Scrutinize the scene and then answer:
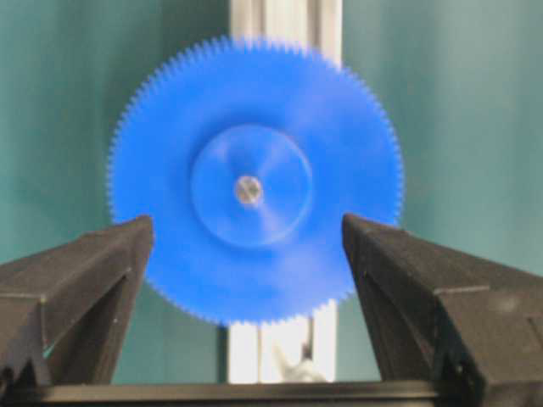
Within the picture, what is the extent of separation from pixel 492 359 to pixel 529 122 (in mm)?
278

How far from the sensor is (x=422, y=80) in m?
0.321

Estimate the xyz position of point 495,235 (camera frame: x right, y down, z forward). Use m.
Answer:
(0.143, 0.022, 0.330)

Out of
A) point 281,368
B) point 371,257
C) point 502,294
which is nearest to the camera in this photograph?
point 502,294

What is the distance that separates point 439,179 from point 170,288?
172 mm

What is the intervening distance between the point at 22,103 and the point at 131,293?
0.745 ft

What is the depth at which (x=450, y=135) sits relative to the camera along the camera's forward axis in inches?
12.73

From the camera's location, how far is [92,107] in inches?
12.83

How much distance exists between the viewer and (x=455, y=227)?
330 millimetres

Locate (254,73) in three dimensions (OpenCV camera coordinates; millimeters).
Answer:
(-3, -63, 269)

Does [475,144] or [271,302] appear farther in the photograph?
[475,144]

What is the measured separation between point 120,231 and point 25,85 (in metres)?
0.225

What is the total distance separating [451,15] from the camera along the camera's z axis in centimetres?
31.7

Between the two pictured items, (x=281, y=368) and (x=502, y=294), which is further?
(x=281, y=368)

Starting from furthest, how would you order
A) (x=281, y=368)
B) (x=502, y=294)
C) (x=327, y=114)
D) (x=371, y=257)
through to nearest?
(x=281, y=368) → (x=327, y=114) → (x=371, y=257) → (x=502, y=294)

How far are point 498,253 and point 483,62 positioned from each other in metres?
0.116

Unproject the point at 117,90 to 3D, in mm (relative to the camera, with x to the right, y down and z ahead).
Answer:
(-86, -66, 324)

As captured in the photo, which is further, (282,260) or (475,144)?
(475,144)

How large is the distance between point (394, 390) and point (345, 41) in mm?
268

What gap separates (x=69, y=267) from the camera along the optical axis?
115 mm

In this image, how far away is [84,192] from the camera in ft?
1.085

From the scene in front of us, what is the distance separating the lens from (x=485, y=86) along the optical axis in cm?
32.0

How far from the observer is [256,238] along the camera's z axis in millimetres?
271
